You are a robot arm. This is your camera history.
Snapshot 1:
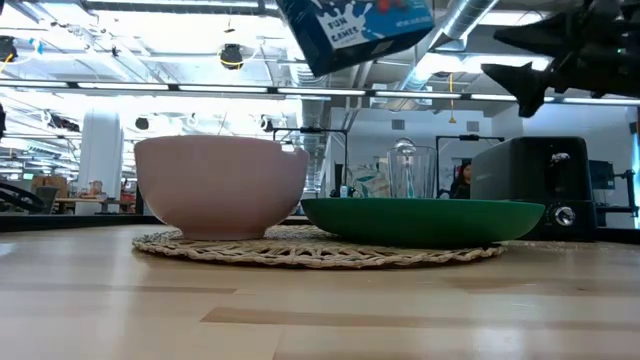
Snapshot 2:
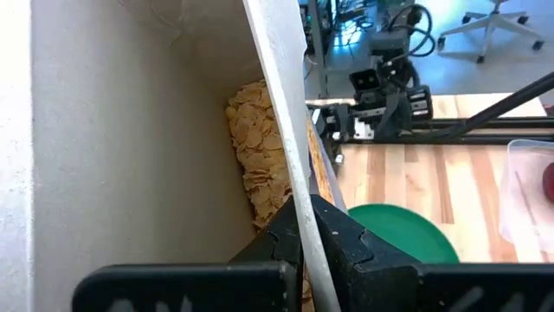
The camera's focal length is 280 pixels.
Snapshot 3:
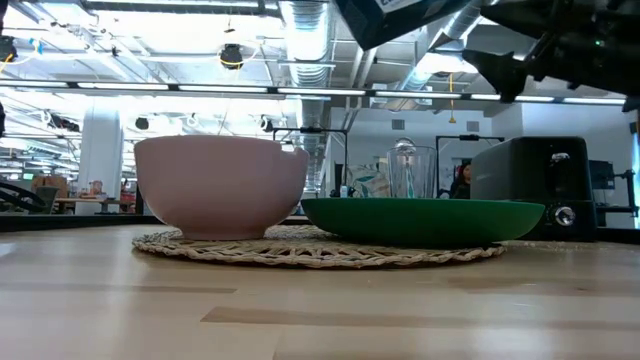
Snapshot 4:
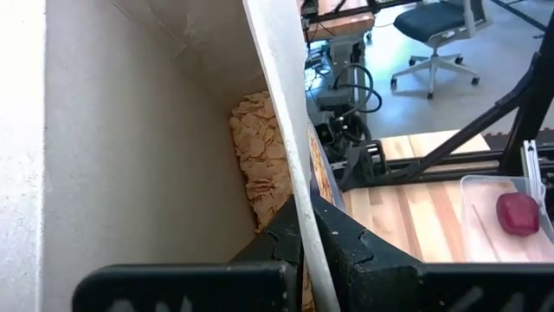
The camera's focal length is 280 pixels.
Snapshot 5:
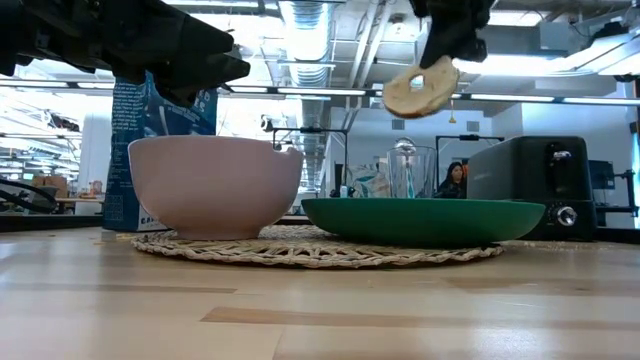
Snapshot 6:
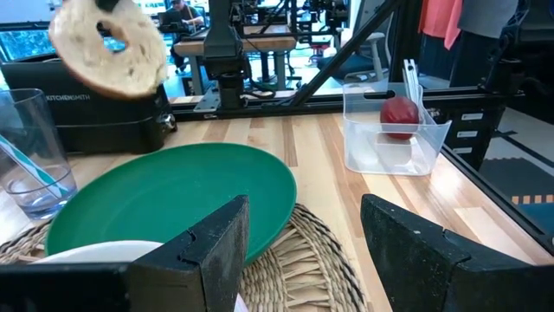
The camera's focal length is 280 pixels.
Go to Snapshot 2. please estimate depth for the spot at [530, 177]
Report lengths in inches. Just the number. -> 22.7
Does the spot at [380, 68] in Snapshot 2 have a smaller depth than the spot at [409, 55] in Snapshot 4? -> Yep.
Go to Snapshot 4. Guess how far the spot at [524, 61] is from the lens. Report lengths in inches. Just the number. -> 92.5
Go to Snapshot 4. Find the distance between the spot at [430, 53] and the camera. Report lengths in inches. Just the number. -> 109.3
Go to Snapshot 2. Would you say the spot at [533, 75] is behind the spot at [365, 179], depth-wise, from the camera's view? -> Yep.
